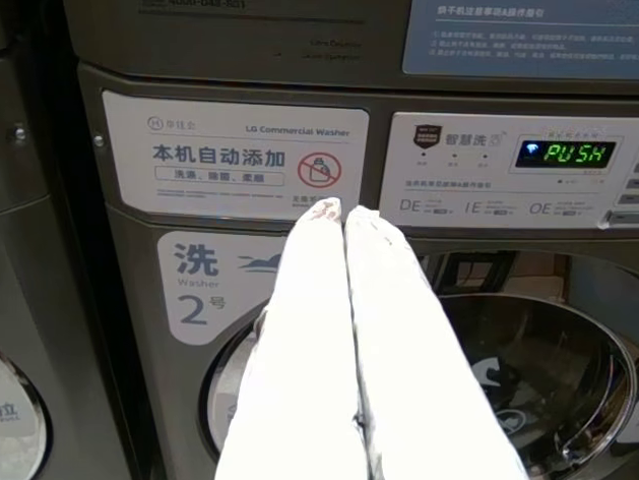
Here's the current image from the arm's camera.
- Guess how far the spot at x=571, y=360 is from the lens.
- Approx. 28.5 in
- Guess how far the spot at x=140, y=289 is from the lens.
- Approx. 24.1 in
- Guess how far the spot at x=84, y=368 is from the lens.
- Approx. 28.7 in
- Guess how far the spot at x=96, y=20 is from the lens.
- Approx. 17.2 in
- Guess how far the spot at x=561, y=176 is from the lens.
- Approx. 20.6 in
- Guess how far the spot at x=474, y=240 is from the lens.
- Approx. 22.2 in
